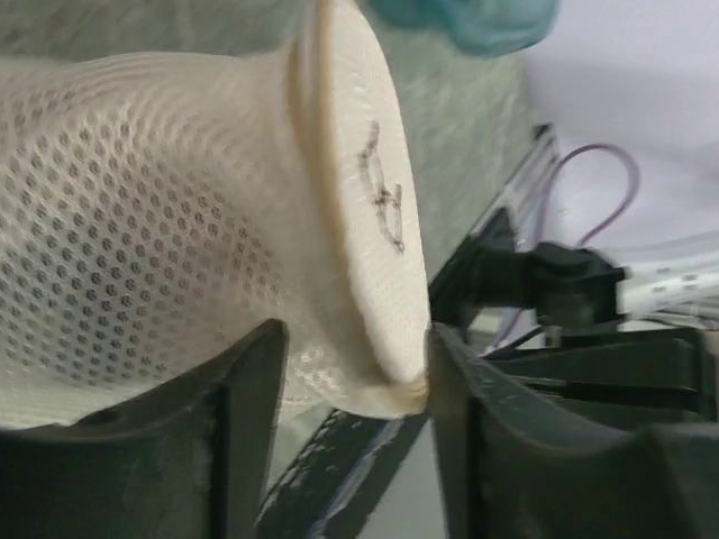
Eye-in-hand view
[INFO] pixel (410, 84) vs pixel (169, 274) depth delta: 12 inches
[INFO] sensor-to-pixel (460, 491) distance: 4 inches
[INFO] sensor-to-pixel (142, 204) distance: 5 inches
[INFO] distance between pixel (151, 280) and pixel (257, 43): 9 inches
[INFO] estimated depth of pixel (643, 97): 23 inches
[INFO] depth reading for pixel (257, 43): 12 inches
